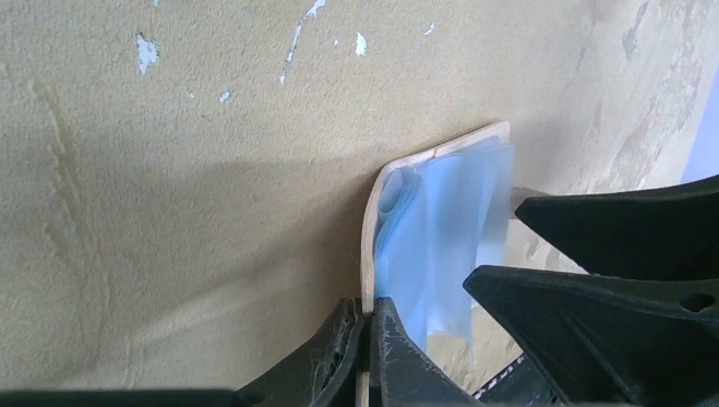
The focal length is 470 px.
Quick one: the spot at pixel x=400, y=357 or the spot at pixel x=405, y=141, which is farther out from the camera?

The spot at pixel x=405, y=141

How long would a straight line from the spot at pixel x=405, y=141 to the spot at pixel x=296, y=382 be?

0.132 m

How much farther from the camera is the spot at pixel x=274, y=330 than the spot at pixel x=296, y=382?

0.095 m

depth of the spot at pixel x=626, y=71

0.348 m

